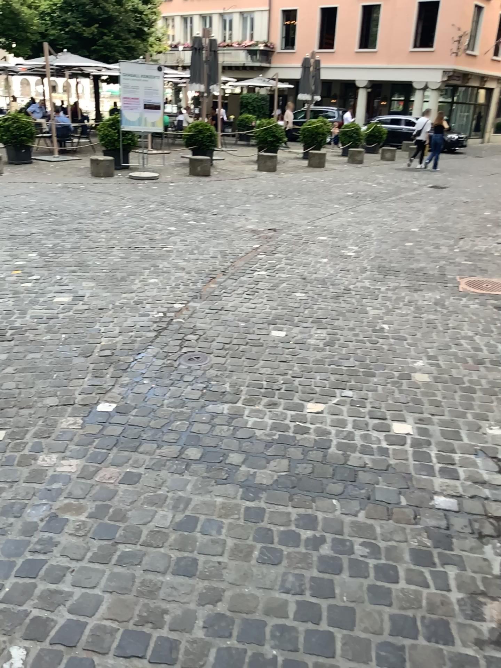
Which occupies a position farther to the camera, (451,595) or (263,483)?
(263,483)

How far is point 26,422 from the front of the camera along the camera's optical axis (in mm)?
2814

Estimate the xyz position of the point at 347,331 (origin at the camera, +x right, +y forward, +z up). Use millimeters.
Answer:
(732, 4156, -35)

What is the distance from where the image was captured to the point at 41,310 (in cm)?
438

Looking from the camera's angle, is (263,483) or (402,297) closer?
(263,483)

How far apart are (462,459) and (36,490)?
1891 mm

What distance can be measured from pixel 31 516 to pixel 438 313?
3.55 meters

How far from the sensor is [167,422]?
2.86 meters

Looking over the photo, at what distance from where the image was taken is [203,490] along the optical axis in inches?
92.0

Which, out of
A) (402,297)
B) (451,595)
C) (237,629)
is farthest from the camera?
(402,297)

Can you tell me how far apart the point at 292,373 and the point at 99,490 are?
1.51 metres

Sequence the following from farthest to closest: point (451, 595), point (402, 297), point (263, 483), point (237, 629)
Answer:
point (402, 297), point (263, 483), point (451, 595), point (237, 629)

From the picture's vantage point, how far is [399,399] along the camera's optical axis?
3170 mm

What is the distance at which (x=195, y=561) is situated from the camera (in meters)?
1.94

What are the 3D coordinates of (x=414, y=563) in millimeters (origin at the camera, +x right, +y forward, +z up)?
(585, 1960, -838)

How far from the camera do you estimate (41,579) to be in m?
1.84

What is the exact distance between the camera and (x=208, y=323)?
423 centimetres

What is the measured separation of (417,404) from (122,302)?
2.56m

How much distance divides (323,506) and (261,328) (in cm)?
204

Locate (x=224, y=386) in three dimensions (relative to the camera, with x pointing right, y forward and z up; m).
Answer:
(-0.15, 3.27, -0.35)

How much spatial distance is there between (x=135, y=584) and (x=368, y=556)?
2.68 feet

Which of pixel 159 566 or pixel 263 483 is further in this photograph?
pixel 263 483

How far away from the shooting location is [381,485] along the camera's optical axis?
7.86 feet
